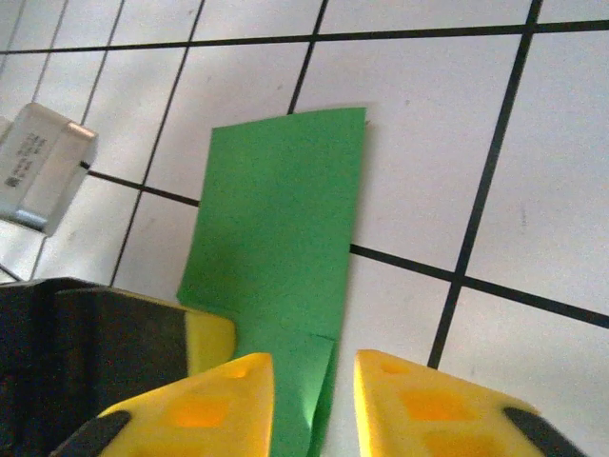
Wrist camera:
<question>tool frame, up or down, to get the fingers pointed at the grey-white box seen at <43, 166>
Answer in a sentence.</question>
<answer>For pointing at the grey-white box seen at <43, 166>, the required vertical shift in the tool frame is up.</answer>
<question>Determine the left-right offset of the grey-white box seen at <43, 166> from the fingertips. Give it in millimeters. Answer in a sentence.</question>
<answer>The horizontal offset in the image from the tool tip to the grey-white box seen at <43, 166> is 95 millimeters left.</answer>
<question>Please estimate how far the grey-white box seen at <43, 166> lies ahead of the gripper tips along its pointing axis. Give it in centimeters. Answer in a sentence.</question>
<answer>The along-axis distance from the fingertips to the grey-white box seen at <43, 166> works out to 6.1 centimeters.</answer>
